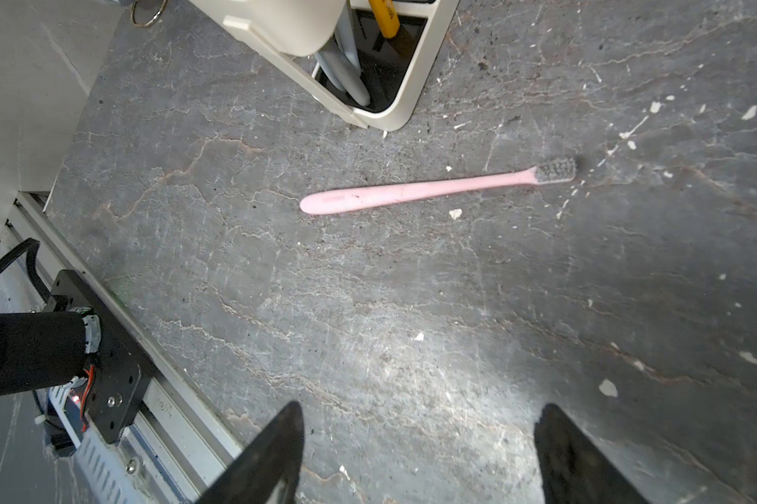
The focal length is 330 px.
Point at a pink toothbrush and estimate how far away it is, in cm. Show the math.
Position in the image: (346, 199)
Opposite edges: (300, 205), (576, 168)
Apparent size = √((576 - 300)² + (205 - 168)²) = 278 px
True size ≈ 18.0 cm
Depth = focal length × true size / apparent size = 330 × 18.0 / 278 = 21.4 cm
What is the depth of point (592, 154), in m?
0.174
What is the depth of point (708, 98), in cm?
15.8
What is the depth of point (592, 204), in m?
0.171
